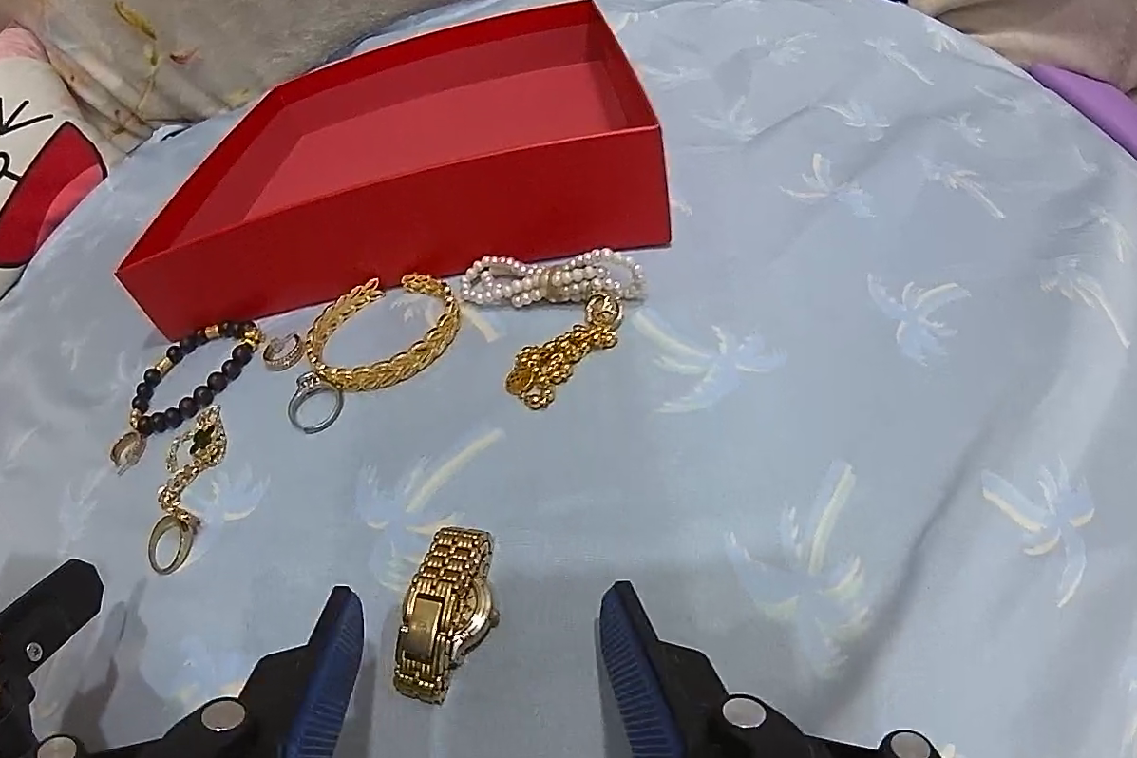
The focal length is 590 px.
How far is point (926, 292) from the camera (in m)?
0.161
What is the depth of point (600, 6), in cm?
35.7
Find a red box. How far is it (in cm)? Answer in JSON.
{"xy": [459, 175], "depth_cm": 18.8}
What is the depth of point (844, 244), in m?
0.183
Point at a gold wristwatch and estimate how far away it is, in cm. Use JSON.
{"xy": [448, 604], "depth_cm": 12.8}
